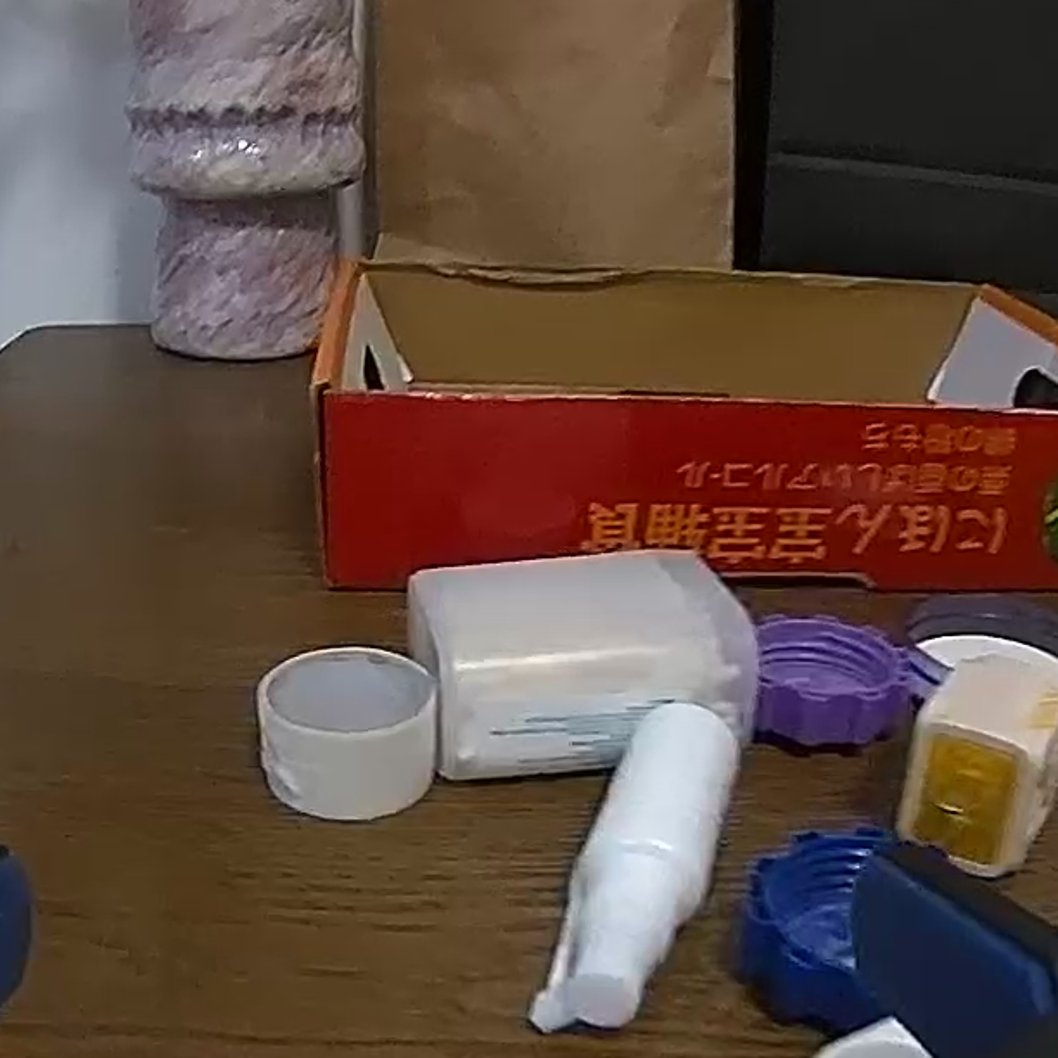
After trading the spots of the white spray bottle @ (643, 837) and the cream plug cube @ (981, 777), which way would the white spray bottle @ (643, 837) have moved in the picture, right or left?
Right.

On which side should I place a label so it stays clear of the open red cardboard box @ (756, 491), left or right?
Left.

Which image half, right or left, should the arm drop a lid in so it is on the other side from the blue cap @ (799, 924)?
Left.

